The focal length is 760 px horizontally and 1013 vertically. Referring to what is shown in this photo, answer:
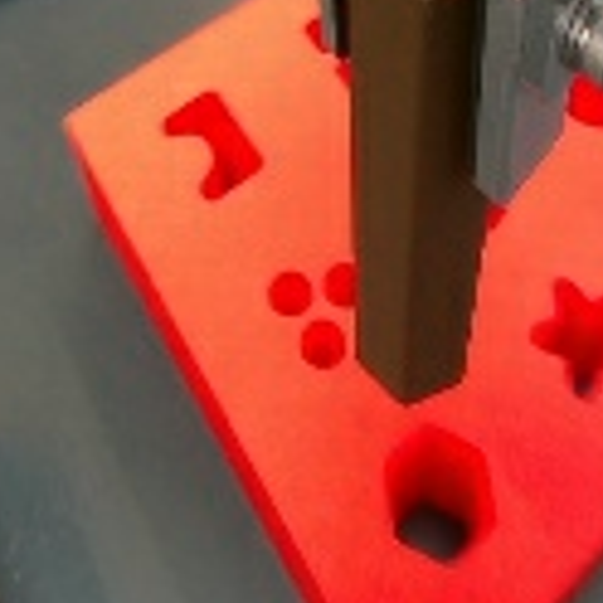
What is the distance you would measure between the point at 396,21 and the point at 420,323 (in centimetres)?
6.6

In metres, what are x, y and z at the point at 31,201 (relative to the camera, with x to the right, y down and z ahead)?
(-0.124, -0.036, 0.368)

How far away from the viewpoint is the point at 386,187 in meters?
0.150

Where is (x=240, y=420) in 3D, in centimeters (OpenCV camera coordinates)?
(-1.9, 2.9, 25.9)

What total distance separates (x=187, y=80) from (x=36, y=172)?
0.311 feet

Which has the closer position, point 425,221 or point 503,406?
point 425,221

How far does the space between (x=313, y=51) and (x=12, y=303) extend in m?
0.154

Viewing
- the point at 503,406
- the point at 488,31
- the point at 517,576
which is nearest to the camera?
the point at 488,31

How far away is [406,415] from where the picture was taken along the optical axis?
0.836 feet

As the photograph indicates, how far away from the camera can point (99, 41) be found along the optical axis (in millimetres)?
411

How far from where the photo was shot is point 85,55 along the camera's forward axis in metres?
0.407

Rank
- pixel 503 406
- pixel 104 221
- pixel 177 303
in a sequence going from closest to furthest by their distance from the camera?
pixel 503 406, pixel 177 303, pixel 104 221

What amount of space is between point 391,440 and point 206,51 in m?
0.159

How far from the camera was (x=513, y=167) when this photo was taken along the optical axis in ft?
0.425

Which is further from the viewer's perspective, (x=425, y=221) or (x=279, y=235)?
(x=279, y=235)

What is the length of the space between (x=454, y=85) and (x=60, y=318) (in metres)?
0.251

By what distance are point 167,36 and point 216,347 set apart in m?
0.187

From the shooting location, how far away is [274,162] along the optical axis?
30.4 cm

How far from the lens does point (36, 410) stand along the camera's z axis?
0.322 m

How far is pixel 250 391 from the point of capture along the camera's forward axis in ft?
0.863

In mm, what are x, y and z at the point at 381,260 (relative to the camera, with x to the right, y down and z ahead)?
(18, -7, 167)

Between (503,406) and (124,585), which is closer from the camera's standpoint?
(503,406)

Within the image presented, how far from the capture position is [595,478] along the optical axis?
0.240m
